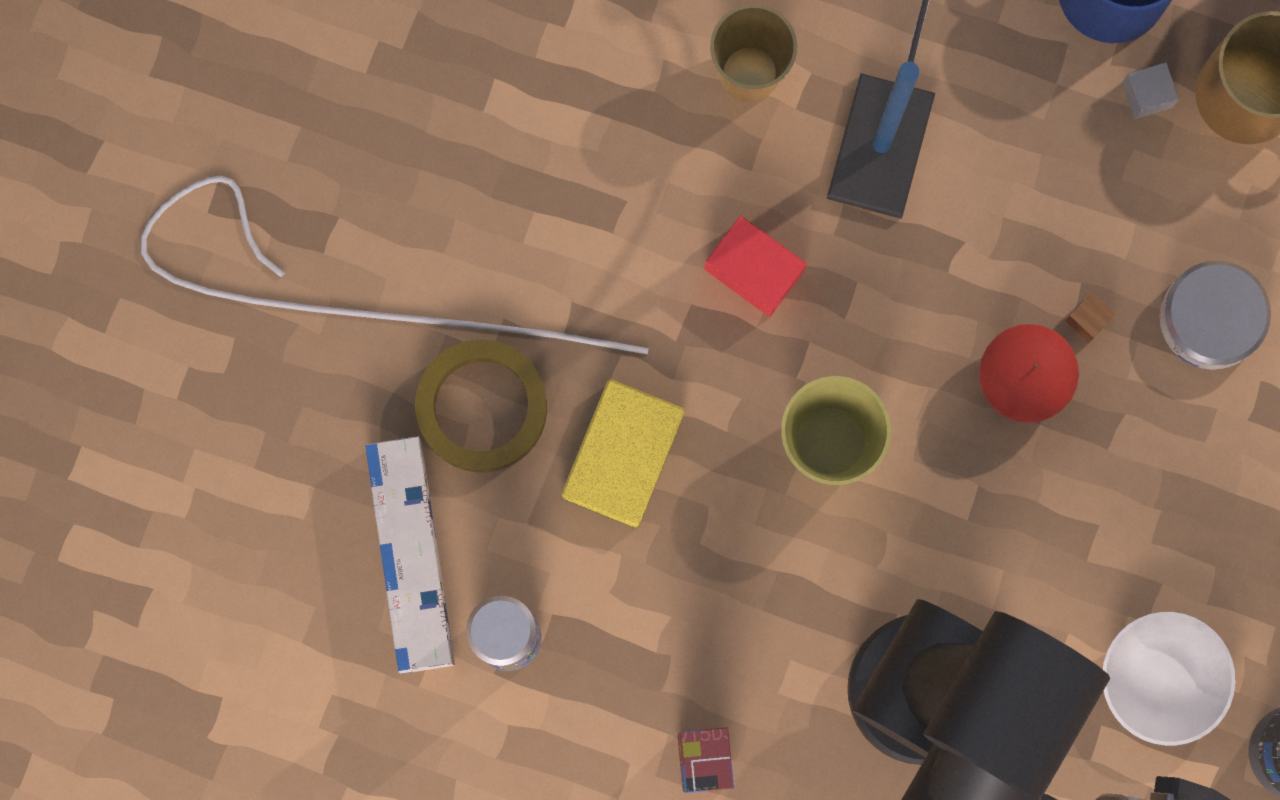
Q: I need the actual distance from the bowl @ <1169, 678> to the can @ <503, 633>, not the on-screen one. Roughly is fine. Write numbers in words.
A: two feet
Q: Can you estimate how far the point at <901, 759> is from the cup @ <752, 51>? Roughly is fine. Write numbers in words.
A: two feet
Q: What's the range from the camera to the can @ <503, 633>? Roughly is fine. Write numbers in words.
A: seven feet
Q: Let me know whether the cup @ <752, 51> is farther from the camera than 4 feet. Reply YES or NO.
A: YES
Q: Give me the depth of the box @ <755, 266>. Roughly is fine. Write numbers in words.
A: eight feet
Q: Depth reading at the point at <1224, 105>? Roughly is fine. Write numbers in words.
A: eight feet
